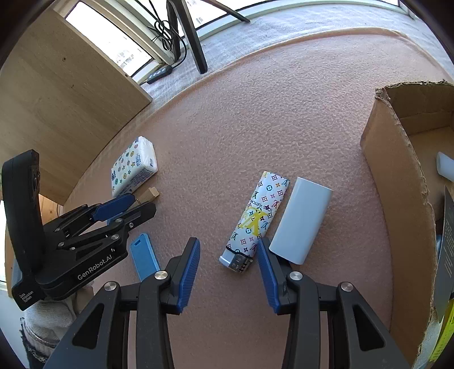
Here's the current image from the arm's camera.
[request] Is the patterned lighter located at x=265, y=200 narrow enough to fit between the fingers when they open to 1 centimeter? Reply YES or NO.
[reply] NO
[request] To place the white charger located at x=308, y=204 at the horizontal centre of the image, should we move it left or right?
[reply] left
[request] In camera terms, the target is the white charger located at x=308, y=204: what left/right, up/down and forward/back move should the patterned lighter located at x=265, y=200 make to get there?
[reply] right: 1.8 centimeters / down: 0.2 centimeters / back: 3.6 centimeters
